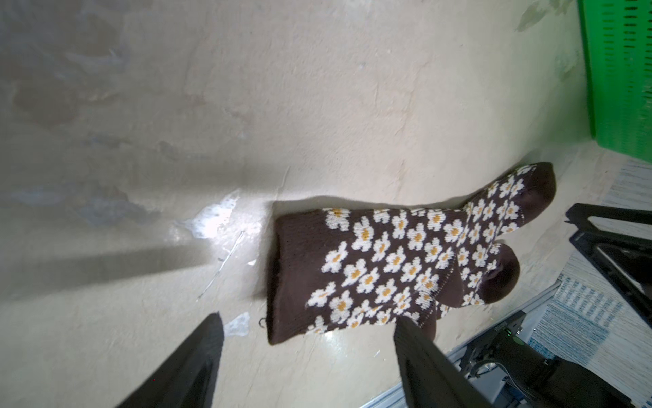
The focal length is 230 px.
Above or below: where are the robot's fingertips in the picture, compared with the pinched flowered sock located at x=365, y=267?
In the picture, the robot's fingertips are below the pinched flowered sock located at x=365, y=267.
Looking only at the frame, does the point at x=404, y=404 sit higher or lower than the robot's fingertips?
The point at x=404, y=404 is lower in the frame.
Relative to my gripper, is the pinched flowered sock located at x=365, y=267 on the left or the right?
Pretty sure it's right.
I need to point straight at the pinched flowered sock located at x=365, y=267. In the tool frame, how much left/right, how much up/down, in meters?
Go 0.033 meters to the right and 0.021 meters down.
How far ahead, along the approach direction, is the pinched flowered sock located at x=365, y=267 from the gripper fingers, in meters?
That'd be 0.057 meters.
